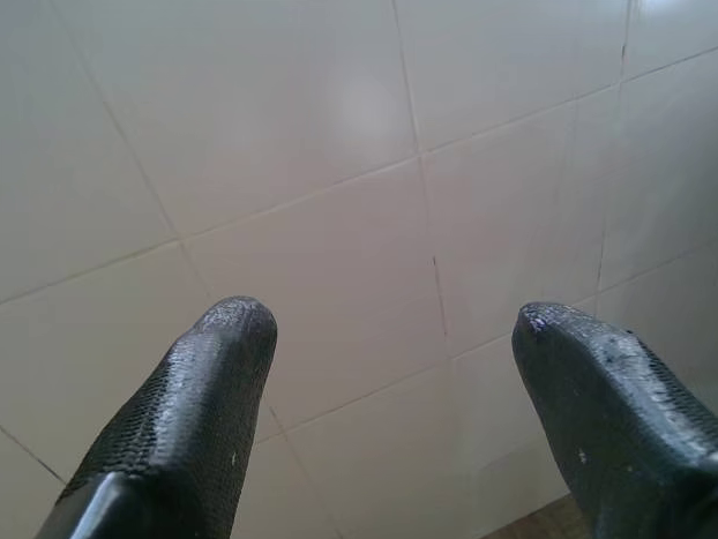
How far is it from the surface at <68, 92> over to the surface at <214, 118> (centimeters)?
8 cm
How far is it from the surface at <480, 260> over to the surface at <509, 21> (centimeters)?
21 cm
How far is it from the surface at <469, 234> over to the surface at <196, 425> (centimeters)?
39 cm
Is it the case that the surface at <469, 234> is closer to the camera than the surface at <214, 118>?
no
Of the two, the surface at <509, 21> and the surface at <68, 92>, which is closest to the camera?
the surface at <68, 92>
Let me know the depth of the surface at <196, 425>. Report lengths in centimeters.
6 cm
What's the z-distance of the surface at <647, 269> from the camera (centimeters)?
55 cm
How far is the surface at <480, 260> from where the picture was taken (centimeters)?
45 cm
